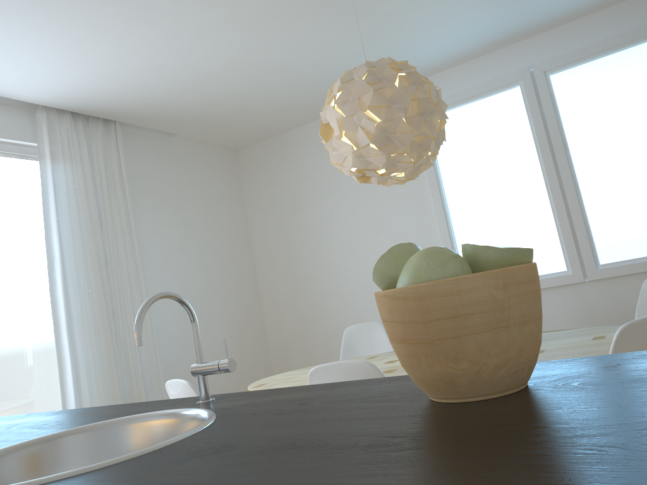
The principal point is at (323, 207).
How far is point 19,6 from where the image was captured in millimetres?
2635

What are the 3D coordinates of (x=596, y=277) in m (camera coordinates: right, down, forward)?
(1.85, 0.48, 3.79)

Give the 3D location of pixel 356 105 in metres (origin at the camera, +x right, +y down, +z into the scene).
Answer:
(0.15, -0.46, 2.55)

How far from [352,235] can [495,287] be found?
4.22 m

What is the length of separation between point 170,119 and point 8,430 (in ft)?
11.3

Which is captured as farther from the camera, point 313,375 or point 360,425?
point 313,375

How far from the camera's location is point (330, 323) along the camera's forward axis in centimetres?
490

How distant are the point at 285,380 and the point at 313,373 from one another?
121 centimetres

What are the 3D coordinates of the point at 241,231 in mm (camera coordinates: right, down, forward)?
(-782, 230, 5305)

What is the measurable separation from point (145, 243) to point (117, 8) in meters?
2.00

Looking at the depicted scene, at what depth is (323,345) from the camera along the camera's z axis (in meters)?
4.93

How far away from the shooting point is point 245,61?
143 inches

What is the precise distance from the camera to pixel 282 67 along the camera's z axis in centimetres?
384

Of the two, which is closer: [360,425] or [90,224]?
[360,425]

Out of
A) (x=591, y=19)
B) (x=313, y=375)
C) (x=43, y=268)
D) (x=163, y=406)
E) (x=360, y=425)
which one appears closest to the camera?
(x=360, y=425)

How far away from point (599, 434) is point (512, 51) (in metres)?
4.16

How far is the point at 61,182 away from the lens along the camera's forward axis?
3.74 metres

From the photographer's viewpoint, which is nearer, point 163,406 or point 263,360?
point 163,406

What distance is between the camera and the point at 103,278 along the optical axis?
379 centimetres

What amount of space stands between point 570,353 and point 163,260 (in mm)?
3165

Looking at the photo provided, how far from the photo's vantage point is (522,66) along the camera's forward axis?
4146 mm

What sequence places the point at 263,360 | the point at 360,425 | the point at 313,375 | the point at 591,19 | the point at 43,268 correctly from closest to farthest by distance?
the point at 360,425 → the point at 313,375 → the point at 43,268 → the point at 591,19 → the point at 263,360

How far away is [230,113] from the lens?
178 inches
